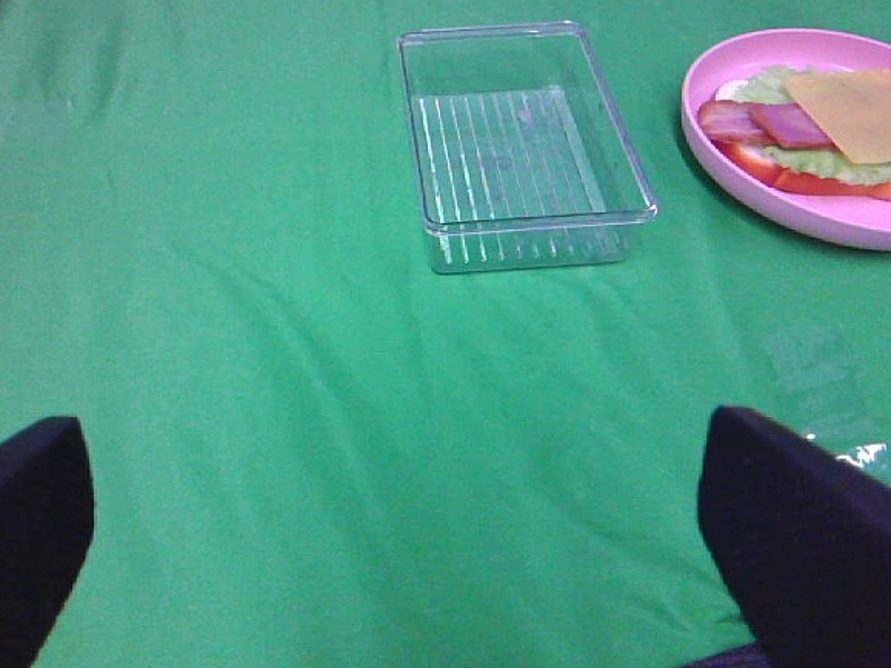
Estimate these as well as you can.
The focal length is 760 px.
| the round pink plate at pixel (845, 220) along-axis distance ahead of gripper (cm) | 32.2 |
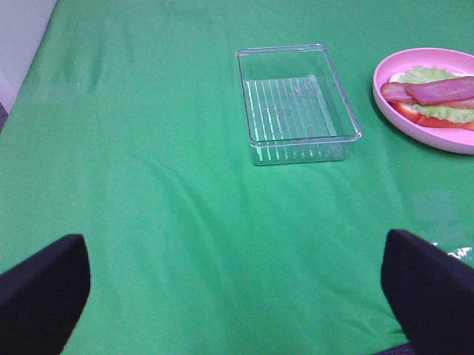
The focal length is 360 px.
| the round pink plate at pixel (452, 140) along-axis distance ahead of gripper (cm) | 32.2 |
